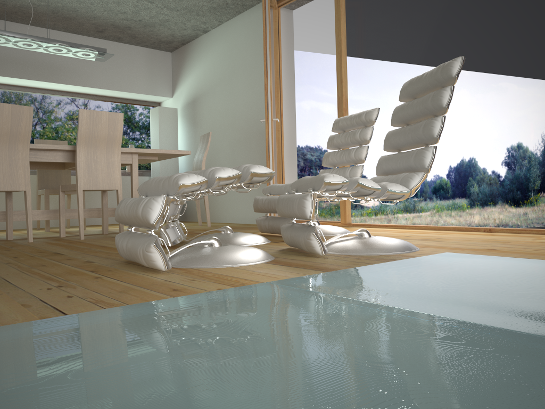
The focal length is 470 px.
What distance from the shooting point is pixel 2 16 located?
542 centimetres

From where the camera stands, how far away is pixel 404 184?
7.59 ft

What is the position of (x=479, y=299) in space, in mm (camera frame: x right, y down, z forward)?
(543, 286, 1237)

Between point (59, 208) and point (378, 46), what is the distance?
3082mm

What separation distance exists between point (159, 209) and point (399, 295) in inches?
37.3

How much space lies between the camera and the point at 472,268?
1.75 metres

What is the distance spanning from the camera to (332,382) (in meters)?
0.71

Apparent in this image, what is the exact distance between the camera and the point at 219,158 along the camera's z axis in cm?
590

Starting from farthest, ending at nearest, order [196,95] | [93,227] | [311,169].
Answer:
[311,169] > [196,95] > [93,227]

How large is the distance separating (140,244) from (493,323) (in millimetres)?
1330

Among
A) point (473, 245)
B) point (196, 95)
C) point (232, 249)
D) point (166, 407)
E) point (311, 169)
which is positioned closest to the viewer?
point (166, 407)

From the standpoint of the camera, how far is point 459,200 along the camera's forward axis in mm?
3570

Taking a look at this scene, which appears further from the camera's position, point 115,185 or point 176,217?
point 115,185

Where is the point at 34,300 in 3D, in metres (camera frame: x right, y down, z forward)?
(-0.70, 0.32, 1.38)

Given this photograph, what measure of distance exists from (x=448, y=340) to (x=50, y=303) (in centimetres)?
105

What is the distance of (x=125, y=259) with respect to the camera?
2.11 m

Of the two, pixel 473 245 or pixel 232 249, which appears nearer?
pixel 232 249

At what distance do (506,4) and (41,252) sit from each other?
3453 mm

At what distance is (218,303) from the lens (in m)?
1.27

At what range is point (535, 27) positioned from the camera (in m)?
3.14

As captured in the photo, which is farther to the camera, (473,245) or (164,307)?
(473,245)

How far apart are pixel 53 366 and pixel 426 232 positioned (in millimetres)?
3063

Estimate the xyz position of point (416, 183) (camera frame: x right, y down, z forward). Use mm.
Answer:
(697, -31, 2275)
